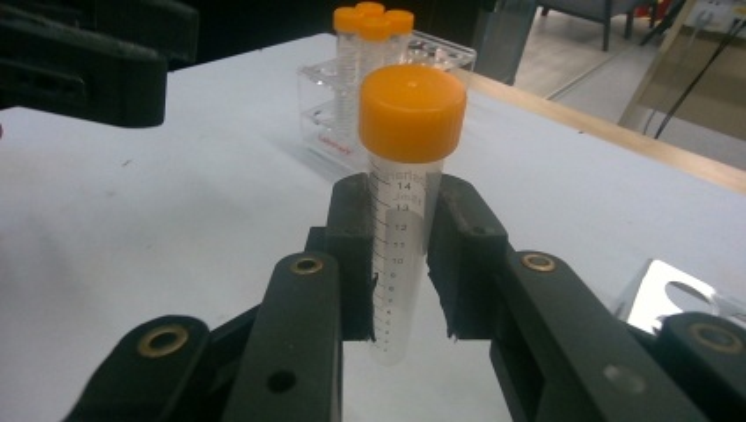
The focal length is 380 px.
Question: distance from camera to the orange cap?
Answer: 6.1 centimetres.

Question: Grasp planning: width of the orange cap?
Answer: 1.8 centimetres.

